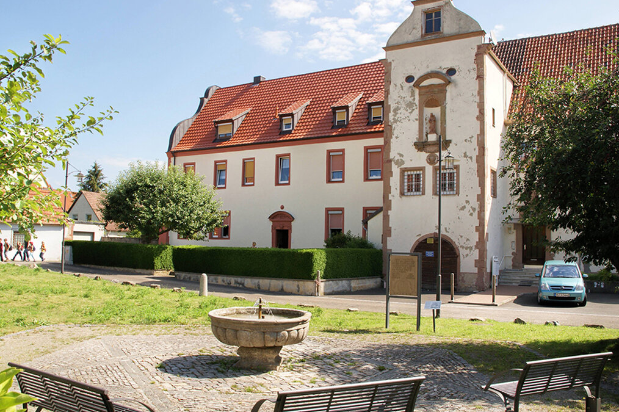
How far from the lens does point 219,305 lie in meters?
16.4

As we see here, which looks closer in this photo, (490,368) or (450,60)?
(490,368)

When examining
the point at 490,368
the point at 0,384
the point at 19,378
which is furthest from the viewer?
the point at 490,368

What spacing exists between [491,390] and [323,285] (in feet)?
60.3

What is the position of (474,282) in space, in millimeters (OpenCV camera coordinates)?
(7945, 3717, 26225)

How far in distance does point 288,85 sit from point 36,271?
2264 centimetres

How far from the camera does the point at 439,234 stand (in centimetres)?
1722

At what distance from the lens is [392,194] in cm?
2844

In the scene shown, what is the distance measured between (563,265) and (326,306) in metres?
10.4

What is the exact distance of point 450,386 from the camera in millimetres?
7923

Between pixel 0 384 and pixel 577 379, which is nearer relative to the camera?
pixel 0 384

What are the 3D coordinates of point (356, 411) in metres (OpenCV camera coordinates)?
(0.43, 1.88, 4.94)

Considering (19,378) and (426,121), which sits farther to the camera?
(426,121)

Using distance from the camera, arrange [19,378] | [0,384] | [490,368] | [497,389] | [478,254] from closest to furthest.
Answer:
1. [0,384]
2. [19,378]
3. [497,389]
4. [490,368]
5. [478,254]

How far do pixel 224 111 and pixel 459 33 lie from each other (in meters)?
19.9

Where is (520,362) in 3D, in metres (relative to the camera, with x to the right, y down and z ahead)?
(3.69, 2.75, 9.49)

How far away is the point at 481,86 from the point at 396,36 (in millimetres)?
5423

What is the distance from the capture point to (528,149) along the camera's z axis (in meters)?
11.3

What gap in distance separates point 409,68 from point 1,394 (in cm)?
2820

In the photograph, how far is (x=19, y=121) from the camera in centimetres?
401

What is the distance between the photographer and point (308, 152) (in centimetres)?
3437

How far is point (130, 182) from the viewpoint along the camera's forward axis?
3201 centimetres

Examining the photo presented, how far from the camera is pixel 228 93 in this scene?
1704 inches
